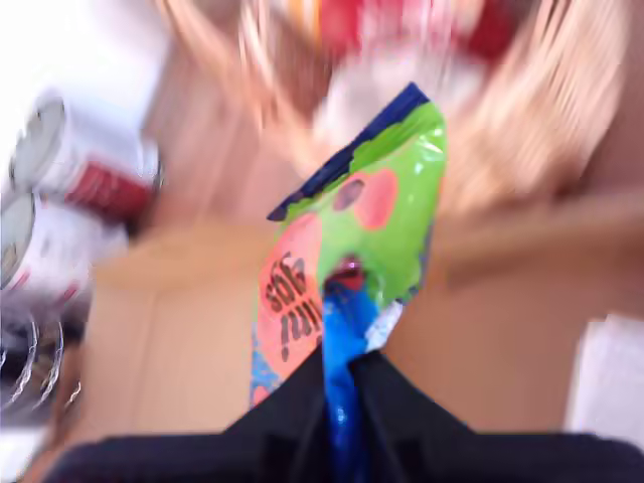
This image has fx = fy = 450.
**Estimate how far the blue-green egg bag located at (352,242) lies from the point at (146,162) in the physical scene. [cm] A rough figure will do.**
The straight-line distance between the point at (146,162) and the blue-green egg bag located at (352,242) is 47 cm.

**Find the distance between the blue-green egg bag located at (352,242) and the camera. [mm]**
The blue-green egg bag located at (352,242) lies at roughly 116 mm from the camera.

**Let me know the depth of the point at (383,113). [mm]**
The distance from the camera to the point at (383,113) is 130 mm.

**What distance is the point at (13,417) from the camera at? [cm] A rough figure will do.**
From the lens, the point at (13,417) is about 46 cm away.

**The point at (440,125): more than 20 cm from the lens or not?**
no

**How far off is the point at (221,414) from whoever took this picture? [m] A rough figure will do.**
From where the picture was taken, the point at (221,414) is about 0.30 m away.

